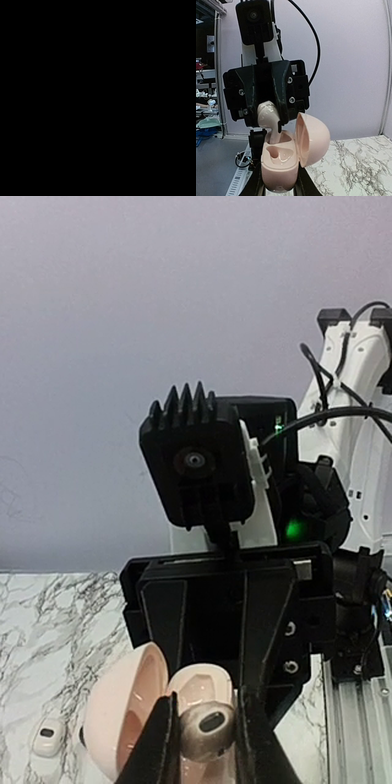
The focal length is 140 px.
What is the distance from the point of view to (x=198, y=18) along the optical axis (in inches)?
108.88

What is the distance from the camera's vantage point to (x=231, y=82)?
0.482 feet

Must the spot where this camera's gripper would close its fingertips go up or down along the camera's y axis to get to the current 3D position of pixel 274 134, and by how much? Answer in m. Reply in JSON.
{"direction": "up", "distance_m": 0.028}

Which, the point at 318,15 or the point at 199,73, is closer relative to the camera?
the point at 318,15

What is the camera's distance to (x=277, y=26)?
66.6cm

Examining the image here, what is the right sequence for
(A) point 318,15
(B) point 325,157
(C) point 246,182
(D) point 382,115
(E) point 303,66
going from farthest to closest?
(D) point 382,115 → (A) point 318,15 → (B) point 325,157 → (C) point 246,182 → (E) point 303,66

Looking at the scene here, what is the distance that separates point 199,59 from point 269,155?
2.998 ft

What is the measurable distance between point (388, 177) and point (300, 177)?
23.19 inches

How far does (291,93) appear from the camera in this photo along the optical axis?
161 mm

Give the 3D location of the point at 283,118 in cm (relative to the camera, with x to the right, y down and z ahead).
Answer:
(-0.7, 1.3, 8.9)

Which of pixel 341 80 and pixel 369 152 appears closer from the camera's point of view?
pixel 369 152

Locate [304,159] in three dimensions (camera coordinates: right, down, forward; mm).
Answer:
(6, 32, 70)

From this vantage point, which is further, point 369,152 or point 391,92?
point 391,92

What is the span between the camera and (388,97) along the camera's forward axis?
789 millimetres

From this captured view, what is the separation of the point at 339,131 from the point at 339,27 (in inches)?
23.96

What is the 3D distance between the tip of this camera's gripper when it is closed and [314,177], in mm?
463

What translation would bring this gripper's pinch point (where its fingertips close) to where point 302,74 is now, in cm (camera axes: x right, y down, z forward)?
(1.9, -8.1, 7.9)

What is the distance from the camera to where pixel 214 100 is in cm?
110.7

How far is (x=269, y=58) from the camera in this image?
166 millimetres

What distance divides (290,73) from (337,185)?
47.1cm

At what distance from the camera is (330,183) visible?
1.442 feet

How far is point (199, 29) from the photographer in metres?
0.674

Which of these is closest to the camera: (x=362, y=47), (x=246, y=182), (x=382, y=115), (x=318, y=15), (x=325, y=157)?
(x=246, y=182)

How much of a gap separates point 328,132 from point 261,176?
0.049 metres

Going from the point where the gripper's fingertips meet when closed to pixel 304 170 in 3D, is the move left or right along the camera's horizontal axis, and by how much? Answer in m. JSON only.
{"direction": "right", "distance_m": 0.017}

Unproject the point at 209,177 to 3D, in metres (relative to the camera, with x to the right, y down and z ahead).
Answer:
(-0.314, 0.307, 0.410)

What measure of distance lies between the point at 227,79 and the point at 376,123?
96.4 centimetres
